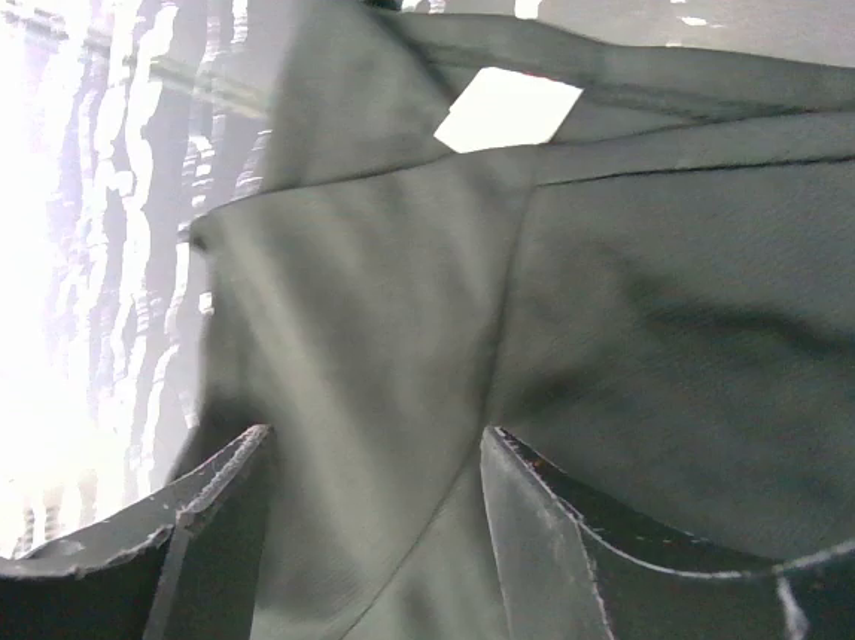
Would a 5 cm slot accommodate the white label at <505, 112> widthwise?
Yes
Give me the range from the camera to the white label at <505, 112>.
16.1 cm
